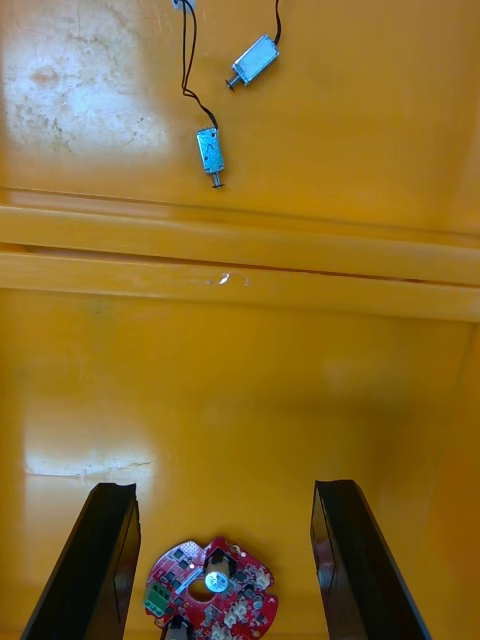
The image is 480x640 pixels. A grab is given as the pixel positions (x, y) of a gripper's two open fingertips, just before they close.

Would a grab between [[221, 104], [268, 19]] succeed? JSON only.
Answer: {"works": true}

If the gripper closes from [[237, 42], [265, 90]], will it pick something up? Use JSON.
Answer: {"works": true}

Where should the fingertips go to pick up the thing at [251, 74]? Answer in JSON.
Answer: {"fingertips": [[228, 40], [272, 96]]}

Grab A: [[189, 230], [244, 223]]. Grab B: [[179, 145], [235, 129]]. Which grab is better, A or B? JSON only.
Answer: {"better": "B", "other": "misses"}

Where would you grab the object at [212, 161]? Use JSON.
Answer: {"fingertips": [[181, 166], [242, 153]]}

